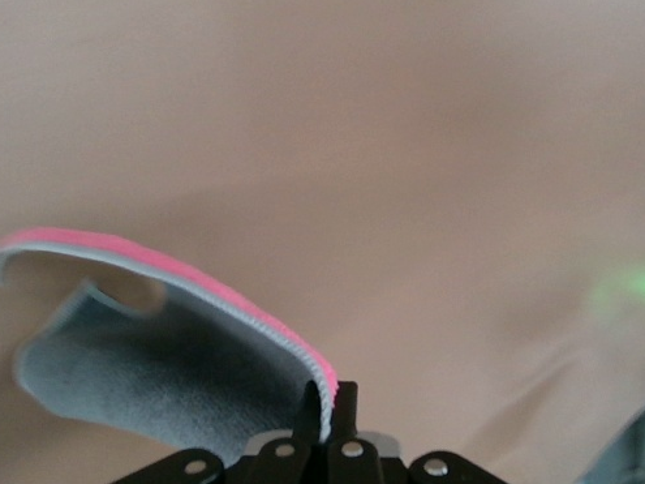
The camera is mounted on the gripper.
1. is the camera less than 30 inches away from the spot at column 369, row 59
yes
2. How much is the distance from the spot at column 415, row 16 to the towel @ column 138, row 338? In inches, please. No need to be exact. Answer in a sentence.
Measured point to point, the spot at column 415, row 16 and the towel @ column 138, row 338 are 16 inches apart.
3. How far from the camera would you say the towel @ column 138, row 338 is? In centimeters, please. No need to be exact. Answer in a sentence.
The towel @ column 138, row 338 sits 27 centimeters from the camera.
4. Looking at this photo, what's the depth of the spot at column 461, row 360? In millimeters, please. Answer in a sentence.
Along the camera's viewing axis, the spot at column 461, row 360 is 631 millimeters out.
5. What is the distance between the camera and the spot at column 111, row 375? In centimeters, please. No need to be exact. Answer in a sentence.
The spot at column 111, row 375 lies at roughly 27 centimeters from the camera.
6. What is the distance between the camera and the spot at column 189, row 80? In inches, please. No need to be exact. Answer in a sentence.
In camera coordinates, the spot at column 189, row 80 has a depth of 15 inches.
